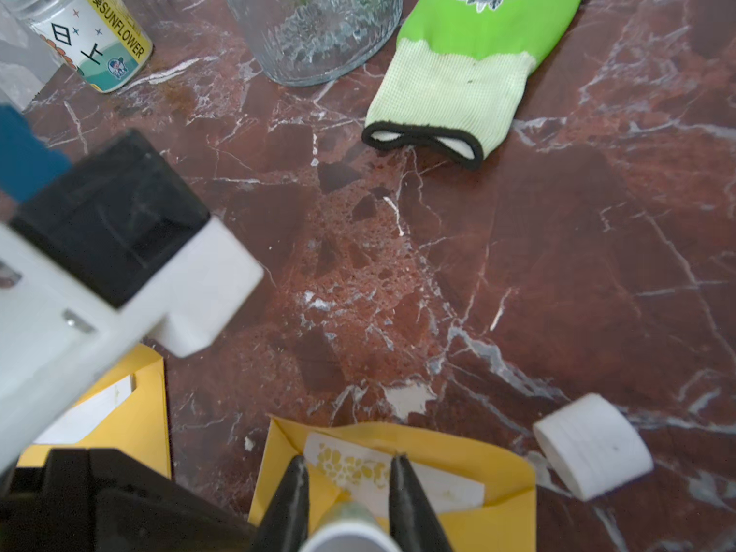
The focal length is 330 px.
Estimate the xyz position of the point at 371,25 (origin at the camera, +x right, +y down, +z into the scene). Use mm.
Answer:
(2, -167, 238)

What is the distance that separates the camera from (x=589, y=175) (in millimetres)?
165

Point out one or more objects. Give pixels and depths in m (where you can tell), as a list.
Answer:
- white card (440, 485): 0.126 m
- knit green glove (460, 71): 0.198 m
- can (95, 40): 0.298 m
- textured glass vase (320, 35)

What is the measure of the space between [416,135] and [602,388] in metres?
0.139

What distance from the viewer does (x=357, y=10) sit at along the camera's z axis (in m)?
0.232

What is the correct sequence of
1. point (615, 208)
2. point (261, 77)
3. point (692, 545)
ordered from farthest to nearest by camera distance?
point (261, 77), point (615, 208), point (692, 545)

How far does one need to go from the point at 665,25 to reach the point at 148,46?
1.434ft

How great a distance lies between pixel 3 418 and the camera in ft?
0.182

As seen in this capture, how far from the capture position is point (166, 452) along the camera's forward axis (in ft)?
0.513

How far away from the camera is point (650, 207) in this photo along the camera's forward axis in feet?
0.500

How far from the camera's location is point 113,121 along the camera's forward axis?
1.011 ft

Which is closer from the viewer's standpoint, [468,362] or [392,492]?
[392,492]

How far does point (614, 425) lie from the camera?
0.105 metres

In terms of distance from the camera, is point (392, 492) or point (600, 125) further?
point (600, 125)

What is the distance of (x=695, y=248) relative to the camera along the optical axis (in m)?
0.142

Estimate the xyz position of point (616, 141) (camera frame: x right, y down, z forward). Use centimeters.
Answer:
(12.0, -6.1, 16.9)

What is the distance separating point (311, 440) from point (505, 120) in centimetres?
17.8

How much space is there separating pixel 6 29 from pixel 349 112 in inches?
19.86
